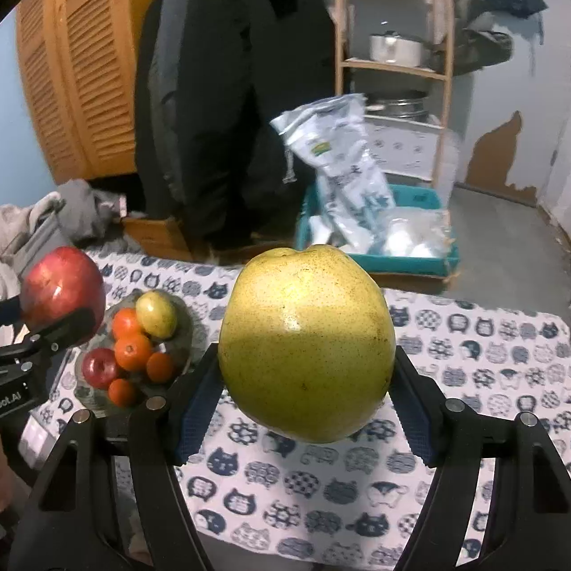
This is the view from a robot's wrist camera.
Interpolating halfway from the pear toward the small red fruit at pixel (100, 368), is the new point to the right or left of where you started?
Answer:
left
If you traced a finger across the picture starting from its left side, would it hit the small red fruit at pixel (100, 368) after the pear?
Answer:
no
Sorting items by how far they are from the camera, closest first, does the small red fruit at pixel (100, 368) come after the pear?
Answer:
yes
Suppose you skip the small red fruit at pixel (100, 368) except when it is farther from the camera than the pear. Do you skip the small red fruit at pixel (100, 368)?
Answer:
no
